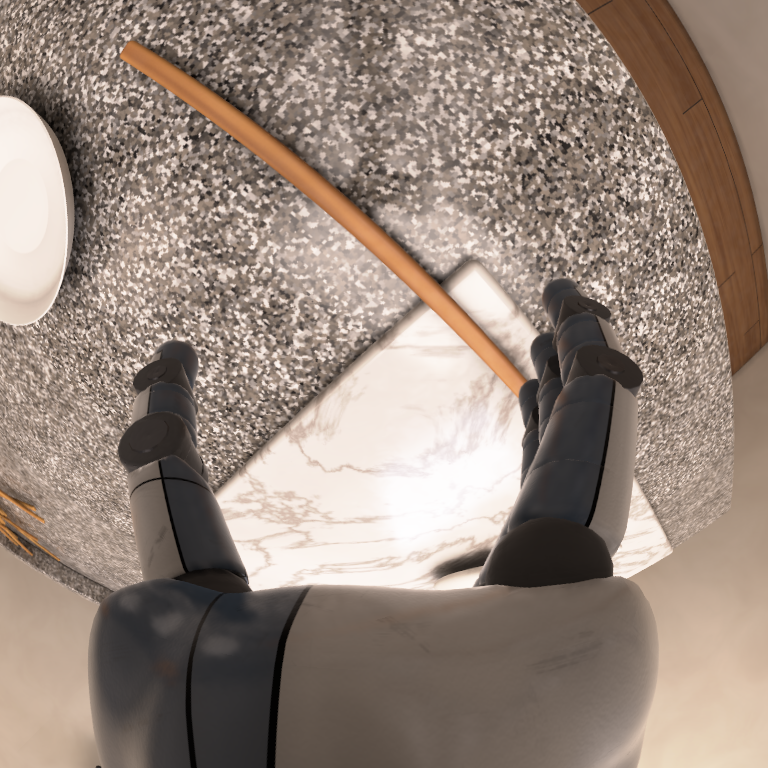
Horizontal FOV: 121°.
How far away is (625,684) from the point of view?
2.1cm

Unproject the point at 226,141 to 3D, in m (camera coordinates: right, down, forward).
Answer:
(-0.131, -0.201, 0.236)

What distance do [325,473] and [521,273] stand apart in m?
0.334

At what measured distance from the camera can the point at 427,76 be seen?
0.698 ft

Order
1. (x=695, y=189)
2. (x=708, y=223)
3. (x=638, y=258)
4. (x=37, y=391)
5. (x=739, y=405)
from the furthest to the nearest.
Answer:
(x=739, y=405) > (x=708, y=223) > (x=695, y=189) > (x=37, y=391) > (x=638, y=258)

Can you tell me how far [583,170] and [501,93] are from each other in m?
0.102

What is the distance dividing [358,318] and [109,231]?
27.6cm

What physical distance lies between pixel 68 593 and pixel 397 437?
2144 millimetres

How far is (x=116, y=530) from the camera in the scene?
2.072 feet

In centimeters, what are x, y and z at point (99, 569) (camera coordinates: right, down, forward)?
(-93.5, 61.0, 83.0)

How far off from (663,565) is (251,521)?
71.16 inches

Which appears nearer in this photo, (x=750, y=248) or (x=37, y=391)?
(x=37, y=391)

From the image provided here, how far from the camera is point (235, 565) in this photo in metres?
0.064

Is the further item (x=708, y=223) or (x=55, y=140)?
(x=708, y=223)

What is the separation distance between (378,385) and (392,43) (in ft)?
1.051

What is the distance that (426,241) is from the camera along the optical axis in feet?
0.990

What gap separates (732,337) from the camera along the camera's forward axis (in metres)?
1.219

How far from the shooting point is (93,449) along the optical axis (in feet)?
1.513

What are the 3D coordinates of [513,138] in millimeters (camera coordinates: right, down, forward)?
(108, -205, 243)

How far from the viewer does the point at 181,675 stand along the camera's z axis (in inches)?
0.92

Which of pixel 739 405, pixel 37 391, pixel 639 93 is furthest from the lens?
pixel 739 405

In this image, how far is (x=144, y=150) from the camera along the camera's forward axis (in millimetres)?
228

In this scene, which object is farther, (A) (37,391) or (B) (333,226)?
(A) (37,391)
